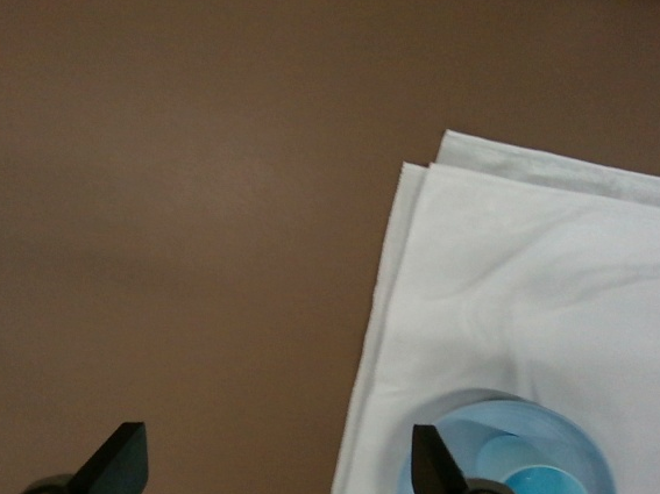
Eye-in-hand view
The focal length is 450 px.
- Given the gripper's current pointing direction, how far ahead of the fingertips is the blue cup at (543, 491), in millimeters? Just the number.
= 210
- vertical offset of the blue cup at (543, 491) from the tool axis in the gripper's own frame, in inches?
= 5.5 down
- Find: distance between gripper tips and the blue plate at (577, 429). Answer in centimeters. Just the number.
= 37.1
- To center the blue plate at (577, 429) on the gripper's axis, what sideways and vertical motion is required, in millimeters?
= 261 to the right, 98 down
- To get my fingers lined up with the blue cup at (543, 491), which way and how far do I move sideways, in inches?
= 8.4 to the right
